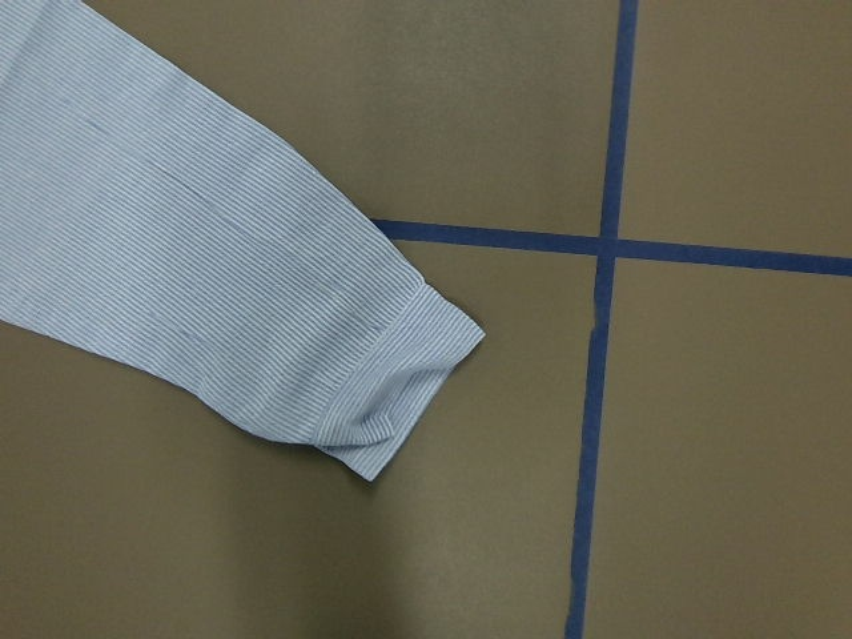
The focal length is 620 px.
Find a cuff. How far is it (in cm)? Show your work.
Location: (370, 416)
Edges: (339, 459), (453, 307)
Size in pixels = √((453 - 339)² + (459 - 307)²) = 190 px
True size ≈ 10.3 cm
Depth = focal length × true size / size in pixels = 620 × 10.3 / 190 = 33.6 cm
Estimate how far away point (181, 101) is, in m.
0.335
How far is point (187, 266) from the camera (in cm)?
33.8
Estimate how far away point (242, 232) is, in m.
0.334
